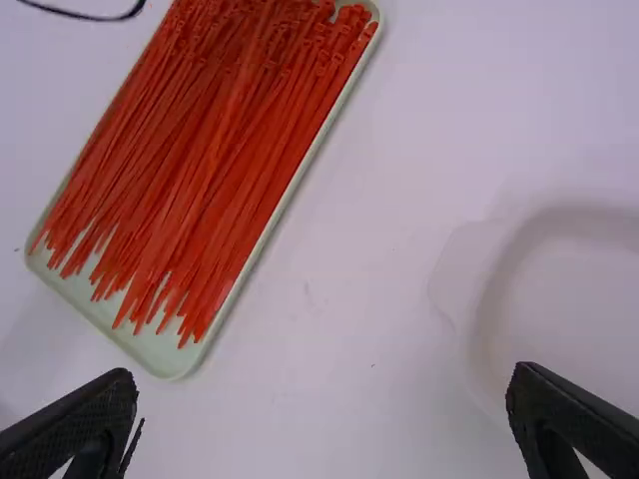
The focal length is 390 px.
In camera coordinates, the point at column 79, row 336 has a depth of 0.368 metres.
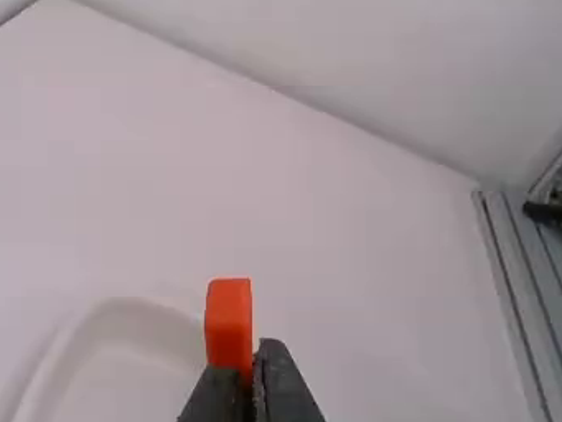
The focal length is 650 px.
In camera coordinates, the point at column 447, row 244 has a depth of 0.811 metres.
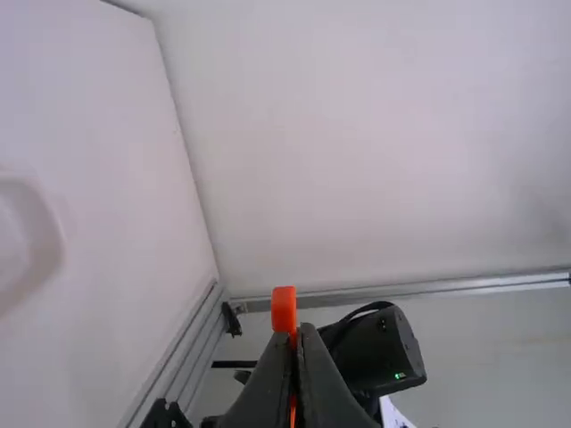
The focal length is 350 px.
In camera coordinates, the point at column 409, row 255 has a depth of 0.950 metres.
